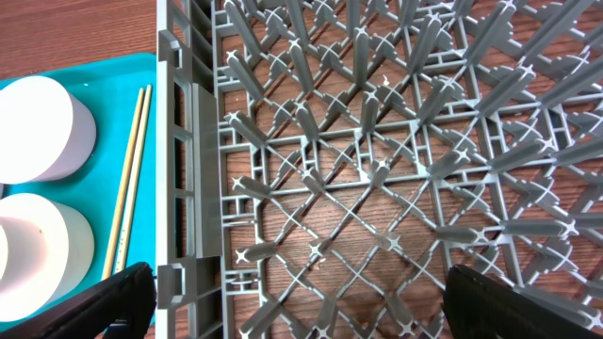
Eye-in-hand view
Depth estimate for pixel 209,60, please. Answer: around 13.3 in
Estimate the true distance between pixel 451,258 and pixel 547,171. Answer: around 4.3 in
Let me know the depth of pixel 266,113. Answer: around 13.0 in
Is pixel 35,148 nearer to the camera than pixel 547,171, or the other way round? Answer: pixel 547,171
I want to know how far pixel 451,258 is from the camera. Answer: around 10.5 in
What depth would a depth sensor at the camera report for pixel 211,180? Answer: around 11.4 in
